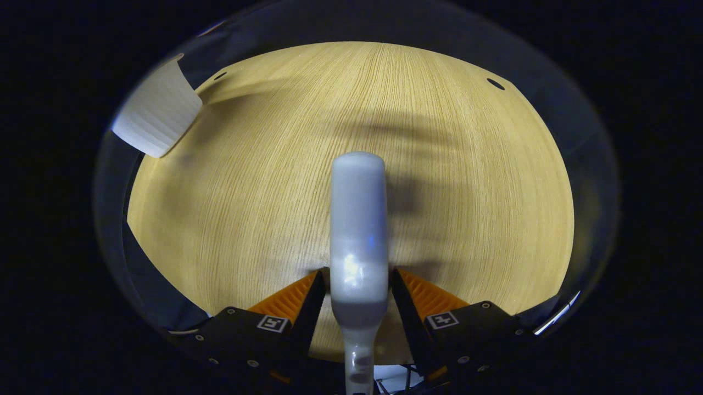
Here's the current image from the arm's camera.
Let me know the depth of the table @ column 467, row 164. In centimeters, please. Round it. 15 centimeters
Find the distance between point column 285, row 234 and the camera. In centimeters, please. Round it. 14 centimeters
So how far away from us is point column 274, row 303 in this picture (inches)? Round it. 3 inches
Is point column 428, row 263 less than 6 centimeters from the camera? No
